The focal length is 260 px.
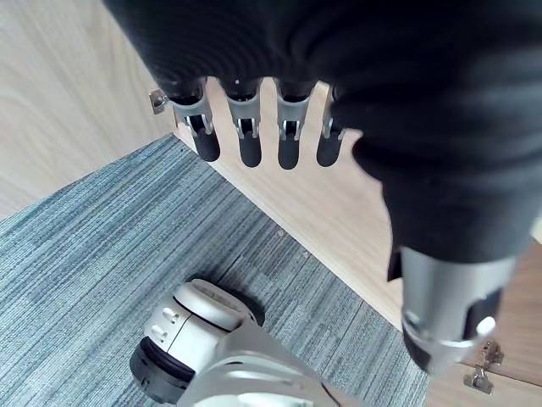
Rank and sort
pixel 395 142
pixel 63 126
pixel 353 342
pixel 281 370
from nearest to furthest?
pixel 395 142, pixel 281 370, pixel 63 126, pixel 353 342

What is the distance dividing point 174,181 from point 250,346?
0.44 meters

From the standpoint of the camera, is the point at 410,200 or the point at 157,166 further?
the point at 157,166

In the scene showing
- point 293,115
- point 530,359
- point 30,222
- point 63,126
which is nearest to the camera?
point 293,115

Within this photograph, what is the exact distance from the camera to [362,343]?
62.5 centimetres

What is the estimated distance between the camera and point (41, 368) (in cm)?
45.5

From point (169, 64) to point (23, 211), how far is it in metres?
0.65

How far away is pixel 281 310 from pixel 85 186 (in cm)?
50.7

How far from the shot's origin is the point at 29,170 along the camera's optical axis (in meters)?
0.40

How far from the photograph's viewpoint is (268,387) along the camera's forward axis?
0.20 meters

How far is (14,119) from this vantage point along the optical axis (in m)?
0.31

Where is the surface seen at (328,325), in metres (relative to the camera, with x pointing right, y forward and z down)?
(0.118, 0.614, 0.272)

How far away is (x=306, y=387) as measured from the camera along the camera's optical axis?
0.21 meters

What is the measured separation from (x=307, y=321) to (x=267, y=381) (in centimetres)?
41.7

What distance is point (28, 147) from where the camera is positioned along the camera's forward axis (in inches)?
14.28

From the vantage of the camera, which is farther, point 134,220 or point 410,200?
point 134,220

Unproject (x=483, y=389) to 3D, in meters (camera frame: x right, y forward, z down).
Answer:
(0.396, 0.492, 0.344)

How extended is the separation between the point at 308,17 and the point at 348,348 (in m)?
0.69

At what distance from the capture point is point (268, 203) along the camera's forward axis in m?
0.59

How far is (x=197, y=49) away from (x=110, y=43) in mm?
360

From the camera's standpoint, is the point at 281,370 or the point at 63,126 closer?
the point at 281,370

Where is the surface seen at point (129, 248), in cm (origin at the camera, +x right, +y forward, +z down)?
(-31.4, 54.0, 7.9)

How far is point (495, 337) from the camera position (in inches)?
20.77
